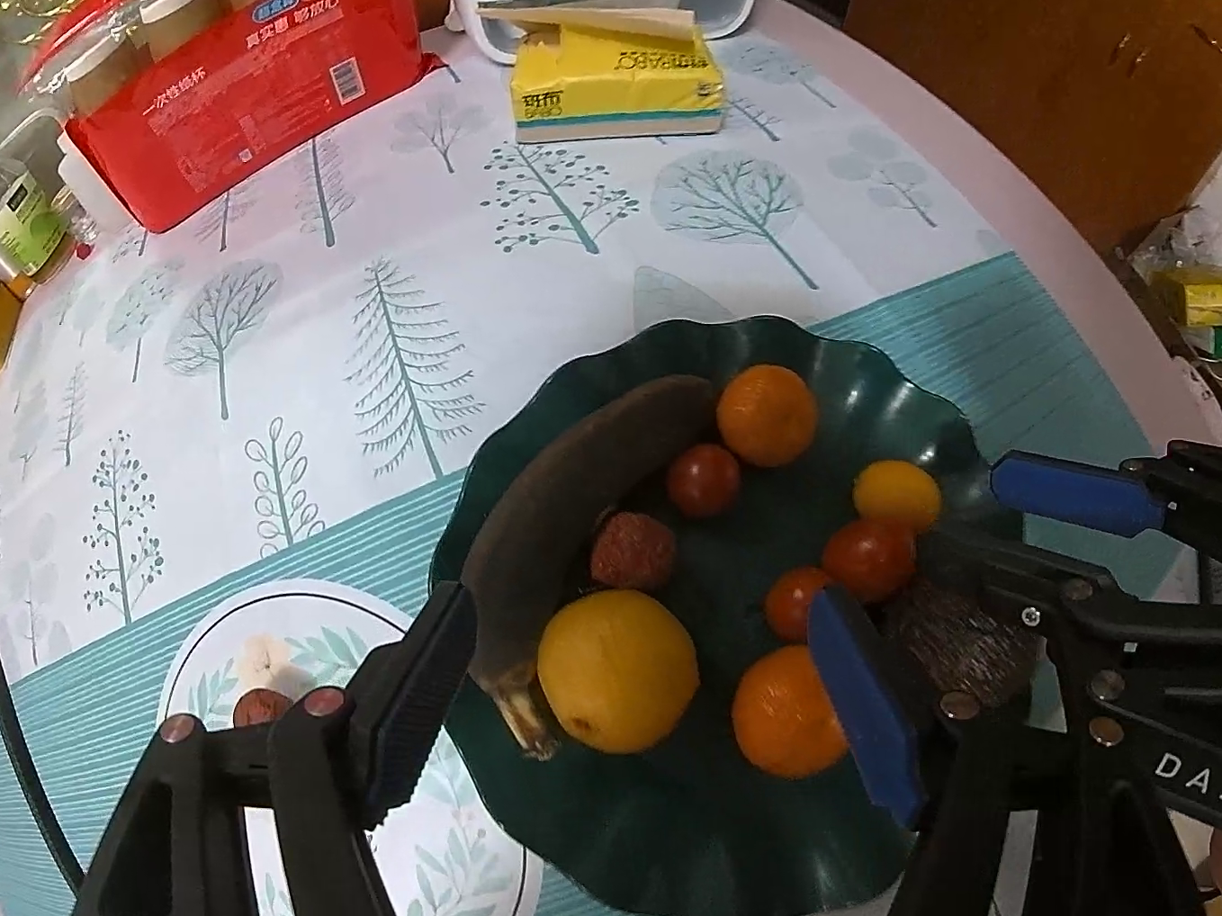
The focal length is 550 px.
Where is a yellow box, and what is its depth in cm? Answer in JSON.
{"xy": [591, 73], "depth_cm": 28.1}
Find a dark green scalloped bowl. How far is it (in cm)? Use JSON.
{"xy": [681, 832], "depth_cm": 16.3}
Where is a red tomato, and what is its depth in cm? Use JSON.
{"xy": [701, 483], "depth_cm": 20.1}
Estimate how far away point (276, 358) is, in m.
0.255
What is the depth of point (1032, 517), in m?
0.221
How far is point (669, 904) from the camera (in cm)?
14.1
